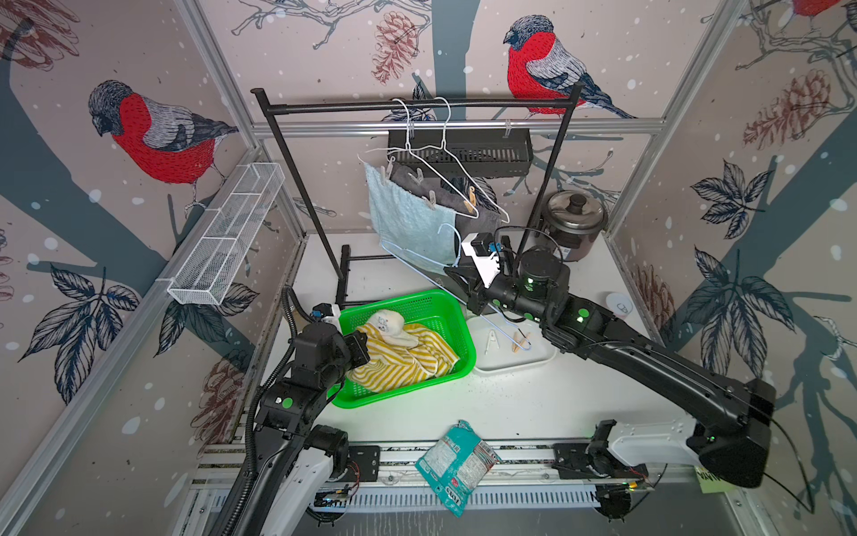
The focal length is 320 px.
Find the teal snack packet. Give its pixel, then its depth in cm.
(460, 463), 71.6 cm
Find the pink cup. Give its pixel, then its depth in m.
(621, 305), 0.957 m
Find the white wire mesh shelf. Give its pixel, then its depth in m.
(218, 254), 0.755 m
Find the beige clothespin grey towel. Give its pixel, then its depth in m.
(418, 180), 0.818 m
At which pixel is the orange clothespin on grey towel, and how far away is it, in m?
(471, 193), 0.744 m
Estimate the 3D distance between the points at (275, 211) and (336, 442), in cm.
79.4
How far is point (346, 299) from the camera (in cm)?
105.0
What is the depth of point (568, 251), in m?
1.060
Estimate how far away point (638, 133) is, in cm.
98.2
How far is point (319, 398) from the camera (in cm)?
51.7
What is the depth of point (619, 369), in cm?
47.7
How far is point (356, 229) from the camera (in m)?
1.278
